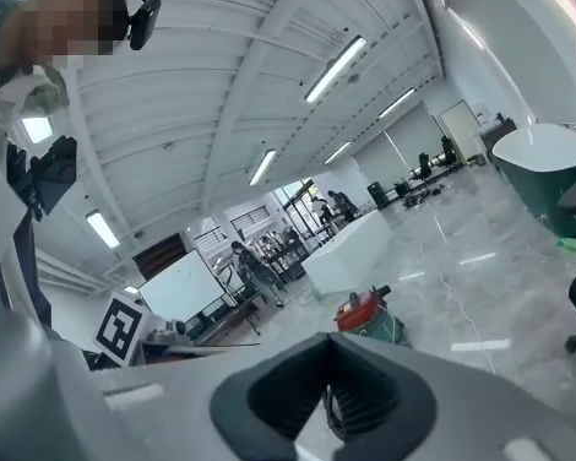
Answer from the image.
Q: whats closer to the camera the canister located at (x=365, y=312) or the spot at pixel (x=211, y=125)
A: the canister located at (x=365, y=312)
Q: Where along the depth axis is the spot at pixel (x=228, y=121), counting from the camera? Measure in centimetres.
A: ~245 cm
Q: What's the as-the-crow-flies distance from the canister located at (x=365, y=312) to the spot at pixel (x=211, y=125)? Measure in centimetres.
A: ~301 cm
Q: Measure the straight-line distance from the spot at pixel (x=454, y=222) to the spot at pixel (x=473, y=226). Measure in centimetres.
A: ~40 cm
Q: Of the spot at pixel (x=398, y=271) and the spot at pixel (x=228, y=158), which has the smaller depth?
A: the spot at pixel (x=398, y=271)
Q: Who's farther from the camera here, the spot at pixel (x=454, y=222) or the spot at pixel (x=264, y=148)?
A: the spot at pixel (x=264, y=148)
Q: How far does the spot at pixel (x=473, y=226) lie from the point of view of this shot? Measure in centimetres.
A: ~133 cm
